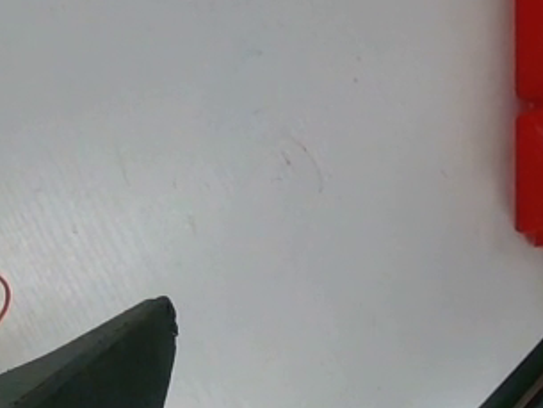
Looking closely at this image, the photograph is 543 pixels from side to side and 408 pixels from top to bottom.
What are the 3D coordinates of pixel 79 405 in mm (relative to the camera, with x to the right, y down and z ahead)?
(-27, 29, 104)

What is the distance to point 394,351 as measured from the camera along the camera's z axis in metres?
0.469

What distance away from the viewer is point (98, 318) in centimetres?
36.8

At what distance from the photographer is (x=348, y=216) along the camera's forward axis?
464 millimetres

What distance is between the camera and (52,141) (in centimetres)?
36.9

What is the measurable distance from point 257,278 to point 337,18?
0.626 ft

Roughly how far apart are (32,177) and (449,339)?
0.304 meters

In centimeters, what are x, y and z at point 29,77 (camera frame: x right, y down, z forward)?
(-11.8, -6.2, 36.8)

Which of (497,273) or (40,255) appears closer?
(40,255)

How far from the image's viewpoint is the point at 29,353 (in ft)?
1.142

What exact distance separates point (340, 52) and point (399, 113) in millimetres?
63

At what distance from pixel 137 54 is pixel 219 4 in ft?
0.216

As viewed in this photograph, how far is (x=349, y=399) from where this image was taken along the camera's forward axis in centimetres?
44.4

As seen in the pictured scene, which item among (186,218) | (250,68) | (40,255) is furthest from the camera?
(250,68)

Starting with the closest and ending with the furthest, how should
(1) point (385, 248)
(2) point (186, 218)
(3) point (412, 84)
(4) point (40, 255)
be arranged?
(4) point (40, 255) < (2) point (186, 218) < (1) point (385, 248) < (3) point (412, 84)

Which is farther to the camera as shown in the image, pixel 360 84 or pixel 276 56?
pixel 360 84

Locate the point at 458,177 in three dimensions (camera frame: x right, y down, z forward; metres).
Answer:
(0.145, -0.021, 0.528)

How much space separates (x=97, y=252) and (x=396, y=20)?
28.0 centimetres

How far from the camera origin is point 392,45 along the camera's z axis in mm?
508

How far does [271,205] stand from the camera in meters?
0.433

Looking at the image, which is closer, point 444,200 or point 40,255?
point 40,255

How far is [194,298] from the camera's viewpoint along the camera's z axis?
397mm

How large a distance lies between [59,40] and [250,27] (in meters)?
0.117
